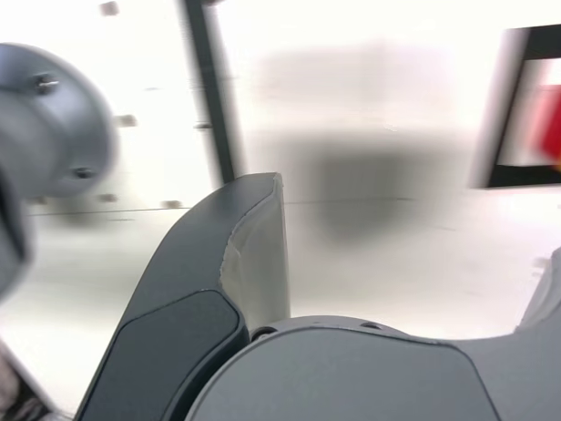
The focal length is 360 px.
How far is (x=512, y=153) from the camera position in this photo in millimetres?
241

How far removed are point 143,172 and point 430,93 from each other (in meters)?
0.204

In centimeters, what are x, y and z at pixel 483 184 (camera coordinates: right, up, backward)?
(14.5, 1.9, -25.4)

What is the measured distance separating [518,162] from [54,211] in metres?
0.352

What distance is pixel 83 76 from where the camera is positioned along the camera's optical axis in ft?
0.729

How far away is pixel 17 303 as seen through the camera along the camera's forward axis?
0.351 meters

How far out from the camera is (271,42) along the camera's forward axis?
20.8 cm

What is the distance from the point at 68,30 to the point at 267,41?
119mm

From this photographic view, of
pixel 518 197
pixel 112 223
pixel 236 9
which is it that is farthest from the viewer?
pixel 112 223

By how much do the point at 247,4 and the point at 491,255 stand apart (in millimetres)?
262

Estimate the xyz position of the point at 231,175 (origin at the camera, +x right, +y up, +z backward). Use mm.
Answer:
(-36, 26, -260)

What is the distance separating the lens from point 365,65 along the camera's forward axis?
213mm

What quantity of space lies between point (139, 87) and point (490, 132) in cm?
23.0

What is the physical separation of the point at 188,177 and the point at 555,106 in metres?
0.247

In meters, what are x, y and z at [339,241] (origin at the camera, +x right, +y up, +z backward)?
(0.048, -0.026, -0.289)

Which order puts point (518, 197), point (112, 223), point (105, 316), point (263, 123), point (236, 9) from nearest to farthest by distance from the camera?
point (236, 9) < point (263, 123) < point (518, 197) < point (112, 223) < point (105, 316)

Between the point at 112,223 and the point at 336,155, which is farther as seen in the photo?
the point at 112,223

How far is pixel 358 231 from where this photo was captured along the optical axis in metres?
0.283

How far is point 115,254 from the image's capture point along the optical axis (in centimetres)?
30.9

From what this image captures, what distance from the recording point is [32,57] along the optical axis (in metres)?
0.209

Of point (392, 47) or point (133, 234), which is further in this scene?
point (133, 234)

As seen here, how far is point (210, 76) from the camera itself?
221 mm

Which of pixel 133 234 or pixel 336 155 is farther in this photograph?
pixel 133 234
